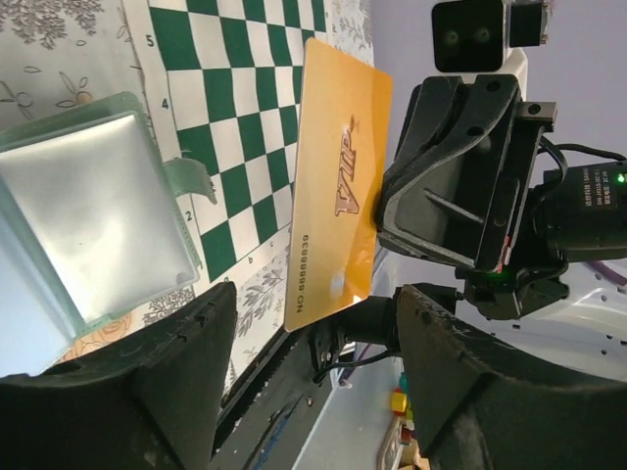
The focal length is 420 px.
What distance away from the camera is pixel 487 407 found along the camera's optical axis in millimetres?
64

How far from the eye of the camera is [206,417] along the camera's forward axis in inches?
4.23

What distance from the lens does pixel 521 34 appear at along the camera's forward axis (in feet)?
0.772

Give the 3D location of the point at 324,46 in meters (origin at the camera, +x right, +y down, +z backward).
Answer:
(0.003, -0.054, -0.120)

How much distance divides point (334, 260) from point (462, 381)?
74 mm

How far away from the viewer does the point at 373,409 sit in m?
0.740

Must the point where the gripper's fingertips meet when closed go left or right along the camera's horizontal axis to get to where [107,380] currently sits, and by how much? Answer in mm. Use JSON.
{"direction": "left", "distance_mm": 30}

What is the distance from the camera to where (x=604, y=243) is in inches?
10.28

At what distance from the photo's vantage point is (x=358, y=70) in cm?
13.5

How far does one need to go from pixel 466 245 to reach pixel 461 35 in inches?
4.99

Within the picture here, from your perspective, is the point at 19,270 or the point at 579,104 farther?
the point at 579,104

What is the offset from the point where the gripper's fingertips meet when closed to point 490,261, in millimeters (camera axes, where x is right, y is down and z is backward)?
(89, -7, -60)

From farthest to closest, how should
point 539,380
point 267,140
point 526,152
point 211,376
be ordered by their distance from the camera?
point 267,140 → point 526,152 → point 211,376 → point 539,380

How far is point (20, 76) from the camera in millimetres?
189

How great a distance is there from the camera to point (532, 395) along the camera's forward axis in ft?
0.168

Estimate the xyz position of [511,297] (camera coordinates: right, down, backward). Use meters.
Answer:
(0.151, 0.048, -0.317)

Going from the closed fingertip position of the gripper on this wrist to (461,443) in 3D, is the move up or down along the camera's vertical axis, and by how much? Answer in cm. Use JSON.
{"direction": "down", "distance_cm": 1.8}

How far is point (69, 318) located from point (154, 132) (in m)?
0.121

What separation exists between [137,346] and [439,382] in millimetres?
65

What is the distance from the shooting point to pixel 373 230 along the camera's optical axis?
162 millimetres

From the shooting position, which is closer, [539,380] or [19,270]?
[539,380]

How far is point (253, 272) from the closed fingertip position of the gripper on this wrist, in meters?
0.228

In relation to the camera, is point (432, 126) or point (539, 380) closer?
point (539, 380)

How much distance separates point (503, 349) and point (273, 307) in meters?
0.332

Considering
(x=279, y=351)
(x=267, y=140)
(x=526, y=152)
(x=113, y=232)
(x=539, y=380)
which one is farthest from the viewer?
(x=279, y=351)

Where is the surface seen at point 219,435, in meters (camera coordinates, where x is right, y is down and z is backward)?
(-0.074, 0.159, -0.333)

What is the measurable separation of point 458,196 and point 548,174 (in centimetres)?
10.6
